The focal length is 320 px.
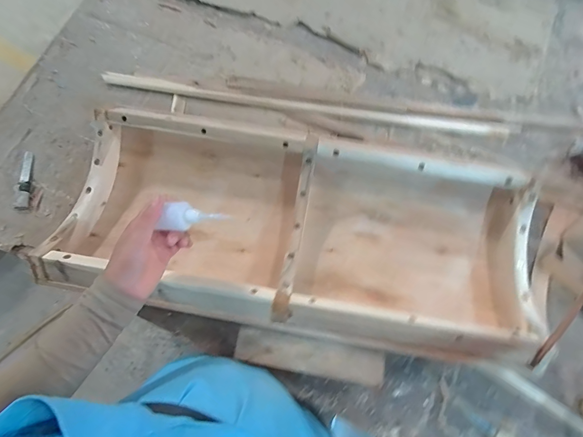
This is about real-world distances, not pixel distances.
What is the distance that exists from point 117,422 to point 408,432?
0.42 metres

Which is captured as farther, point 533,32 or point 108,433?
point 533,32

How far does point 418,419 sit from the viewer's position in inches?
19.04

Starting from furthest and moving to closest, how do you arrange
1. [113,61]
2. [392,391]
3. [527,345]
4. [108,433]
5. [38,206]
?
[113,61], [38,206], [392,391], [527,345], [108,433]

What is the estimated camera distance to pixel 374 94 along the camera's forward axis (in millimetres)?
628

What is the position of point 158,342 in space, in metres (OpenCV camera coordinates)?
(-0.542, 0.507, 1.325)

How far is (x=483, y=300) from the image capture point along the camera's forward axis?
49.5 centimetres

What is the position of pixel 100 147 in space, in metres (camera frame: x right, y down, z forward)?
(-0.311, -0.116, 0.528)

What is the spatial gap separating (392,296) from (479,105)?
1.350ft

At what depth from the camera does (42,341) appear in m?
0.33

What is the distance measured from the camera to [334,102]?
2.046 feet

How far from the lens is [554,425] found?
0.48 m

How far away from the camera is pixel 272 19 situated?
0.68m

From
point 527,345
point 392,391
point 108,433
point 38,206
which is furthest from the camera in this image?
point 38,206

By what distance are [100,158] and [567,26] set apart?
93.6cm

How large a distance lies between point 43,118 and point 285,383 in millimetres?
648

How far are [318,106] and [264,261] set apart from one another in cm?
31.5

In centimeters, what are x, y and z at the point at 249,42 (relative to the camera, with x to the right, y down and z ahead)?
(-8.6, -35.4, 65.4)

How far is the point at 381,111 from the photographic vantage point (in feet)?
2.03

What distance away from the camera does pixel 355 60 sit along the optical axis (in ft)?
2.12

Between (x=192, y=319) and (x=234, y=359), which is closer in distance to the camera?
(x=234, y=359)

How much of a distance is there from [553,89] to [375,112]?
0.35 m
